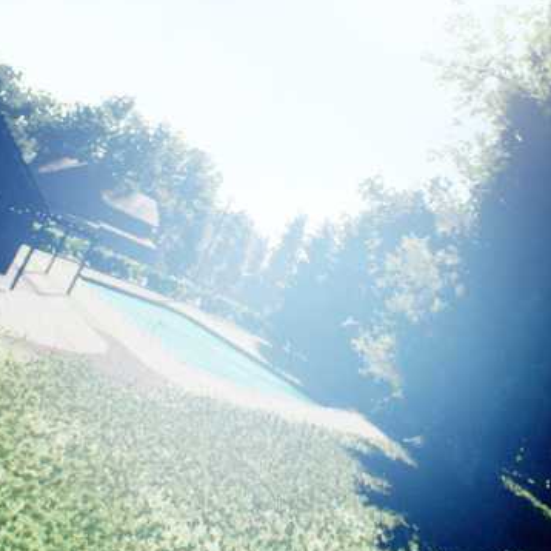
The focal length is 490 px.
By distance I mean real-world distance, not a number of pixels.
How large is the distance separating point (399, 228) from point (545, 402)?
4649 cm

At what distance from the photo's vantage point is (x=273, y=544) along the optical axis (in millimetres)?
9557

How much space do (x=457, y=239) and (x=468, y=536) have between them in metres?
10.8

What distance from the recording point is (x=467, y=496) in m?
19.8

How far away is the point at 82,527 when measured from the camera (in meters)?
7.55

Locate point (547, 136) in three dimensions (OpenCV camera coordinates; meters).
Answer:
(9.63, -4.95, 16.63)

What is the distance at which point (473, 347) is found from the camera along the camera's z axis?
712 inches

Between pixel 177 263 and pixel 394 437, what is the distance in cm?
5643

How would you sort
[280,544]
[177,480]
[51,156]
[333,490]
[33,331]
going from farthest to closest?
[51,156] > [33,331] > [333,490] > [177,480] > [280,544]

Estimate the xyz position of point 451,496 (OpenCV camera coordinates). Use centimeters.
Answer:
(628, 760, 1902)

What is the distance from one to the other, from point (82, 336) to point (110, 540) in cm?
1179

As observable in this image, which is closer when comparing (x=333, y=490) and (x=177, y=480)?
(x=177, y=480)

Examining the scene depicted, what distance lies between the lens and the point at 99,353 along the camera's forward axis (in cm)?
1717

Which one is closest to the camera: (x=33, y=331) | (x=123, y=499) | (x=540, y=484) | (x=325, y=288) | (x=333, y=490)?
(x=123, y=499)

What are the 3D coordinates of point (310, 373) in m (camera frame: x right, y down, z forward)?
(2.54, 6.67, 37.16)

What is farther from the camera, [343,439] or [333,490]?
[343,439]

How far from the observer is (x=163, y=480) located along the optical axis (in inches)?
396

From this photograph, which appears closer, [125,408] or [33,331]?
[125,408]

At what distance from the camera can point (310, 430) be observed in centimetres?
1933

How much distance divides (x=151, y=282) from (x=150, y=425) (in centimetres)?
3678

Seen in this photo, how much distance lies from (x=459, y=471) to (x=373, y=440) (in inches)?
144

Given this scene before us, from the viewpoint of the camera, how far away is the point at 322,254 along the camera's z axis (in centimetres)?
4426

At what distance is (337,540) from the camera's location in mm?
11042
